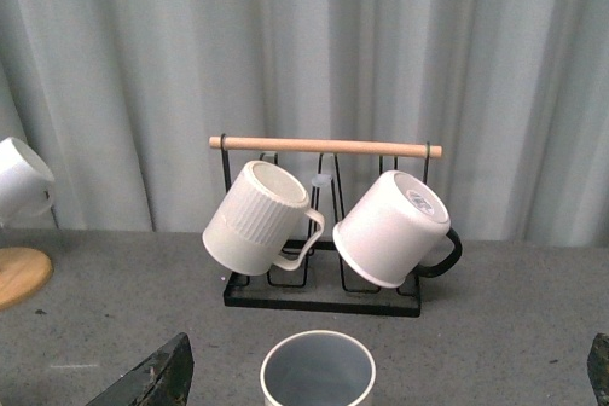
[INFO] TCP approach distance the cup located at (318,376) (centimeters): 21.7
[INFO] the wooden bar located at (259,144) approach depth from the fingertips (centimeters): 42.6
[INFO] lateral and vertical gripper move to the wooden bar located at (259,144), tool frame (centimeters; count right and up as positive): [-9.9, -10.4]
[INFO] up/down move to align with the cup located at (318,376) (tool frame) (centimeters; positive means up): -23.4
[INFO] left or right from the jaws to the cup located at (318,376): left
